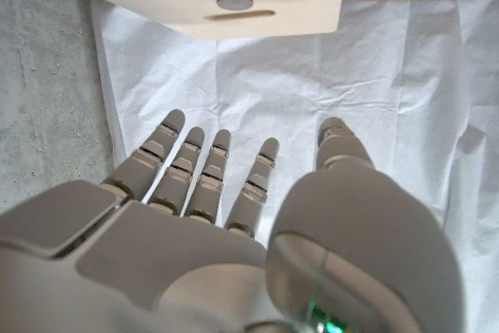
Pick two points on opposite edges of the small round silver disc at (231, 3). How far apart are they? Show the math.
Real size ≈ 2.3 cm
Edges: (216, 3), (252, 3)
Size in the image = 252 - 216 = 36 px
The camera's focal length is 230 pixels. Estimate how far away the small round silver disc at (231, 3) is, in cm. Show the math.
Depth = focal length · real size / size in the image = 230 · 2.3 / 36 = 14.7 cm
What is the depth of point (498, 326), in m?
0.588
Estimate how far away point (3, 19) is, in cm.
33.0
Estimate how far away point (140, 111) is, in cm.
48.9
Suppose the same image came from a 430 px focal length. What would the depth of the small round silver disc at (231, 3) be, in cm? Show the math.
Depth = focal length · real size / size in the image = 430 · 2.3 / 36 = 27.5 cm
